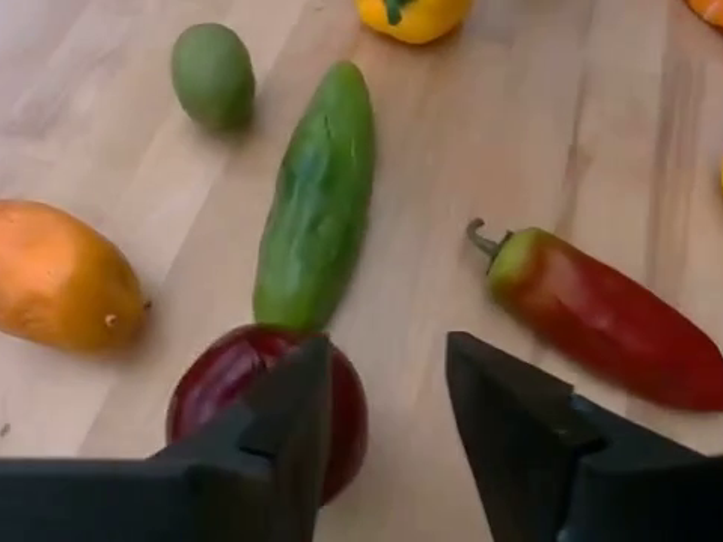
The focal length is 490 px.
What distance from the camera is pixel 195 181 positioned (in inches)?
10.69

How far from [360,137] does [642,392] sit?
17.6 cm

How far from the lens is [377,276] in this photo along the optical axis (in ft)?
0.83

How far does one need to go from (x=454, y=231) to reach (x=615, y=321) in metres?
0.09

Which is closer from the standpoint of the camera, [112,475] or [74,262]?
[112,475]

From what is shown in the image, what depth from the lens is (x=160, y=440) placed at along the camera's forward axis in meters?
0.22

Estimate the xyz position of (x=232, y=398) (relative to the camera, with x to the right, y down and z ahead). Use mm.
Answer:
(-40, 40, 150)

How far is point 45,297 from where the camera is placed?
0.605 feet

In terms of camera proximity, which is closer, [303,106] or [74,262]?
[74,262]

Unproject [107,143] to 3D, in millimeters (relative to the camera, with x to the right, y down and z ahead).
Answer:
(-149, -75, 279)

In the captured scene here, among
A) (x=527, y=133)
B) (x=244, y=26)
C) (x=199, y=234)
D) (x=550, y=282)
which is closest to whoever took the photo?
(x=550, y=282)

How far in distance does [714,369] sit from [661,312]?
3.3 centimetres

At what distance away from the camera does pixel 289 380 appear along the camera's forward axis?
8.0 centimetres

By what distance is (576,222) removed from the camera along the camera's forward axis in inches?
10.64

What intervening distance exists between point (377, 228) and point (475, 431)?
0.601ft

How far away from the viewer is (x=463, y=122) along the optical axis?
0.964 ft

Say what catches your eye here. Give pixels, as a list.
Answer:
- apple (232, 398)

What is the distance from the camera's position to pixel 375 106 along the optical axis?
0.974 feet
